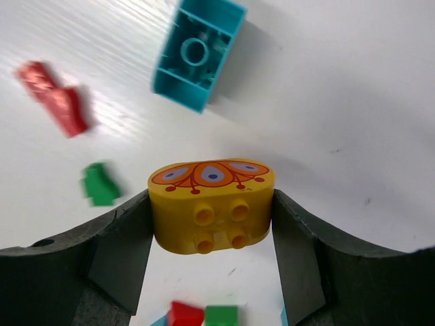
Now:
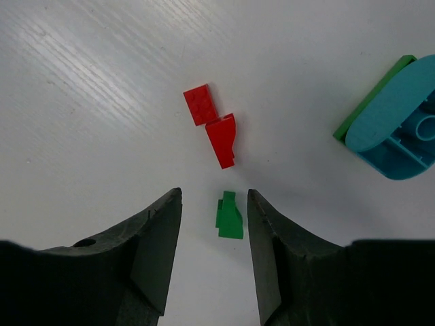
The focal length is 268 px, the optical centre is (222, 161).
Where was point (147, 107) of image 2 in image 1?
out of view
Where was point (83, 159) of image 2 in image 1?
out of view
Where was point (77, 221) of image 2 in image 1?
out of view
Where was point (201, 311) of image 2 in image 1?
hidden
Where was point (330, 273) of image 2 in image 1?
on the gripper
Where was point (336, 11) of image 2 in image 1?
out of view
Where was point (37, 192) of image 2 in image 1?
out of view
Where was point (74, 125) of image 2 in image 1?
out of view
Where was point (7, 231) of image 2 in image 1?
out of view
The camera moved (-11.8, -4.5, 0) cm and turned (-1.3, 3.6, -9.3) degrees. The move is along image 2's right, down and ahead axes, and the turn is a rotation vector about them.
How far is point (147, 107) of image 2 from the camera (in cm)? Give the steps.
Same point in image 1: out of view, so can't triangulate
Estimated depth ~ 18.5 cm
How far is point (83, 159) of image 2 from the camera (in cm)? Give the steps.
Same point in image 1: out of view, so can't triangulate
Estimated depth ~ 20.1 cm
